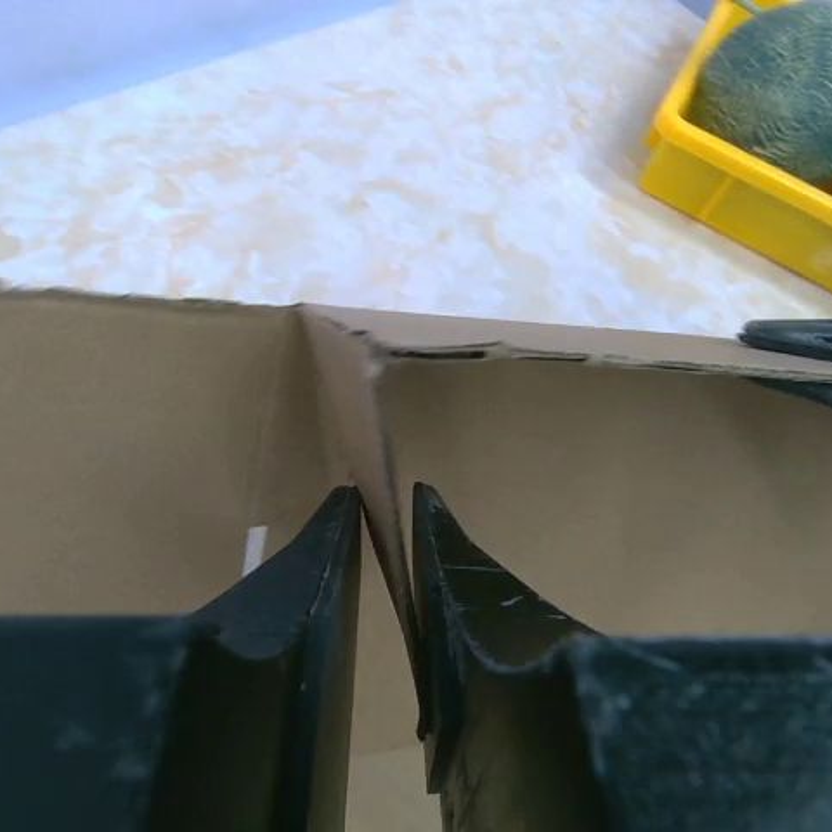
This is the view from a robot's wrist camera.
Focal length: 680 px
State the lateral offset of the box seen at (28, 451) with respect to the gripper tips.
0.107 m to the left
Tell me the sideways offset of the green melon seen at (794, 87) relative to the end effector.
0.249 m to the right
how far away is the green melon seen at (794, 87) from the camera in this shot
approx. 0.411 m
How far forward of the tool tip is the box seen at (28, 451), along the tool axis?
approx. 0.039 m
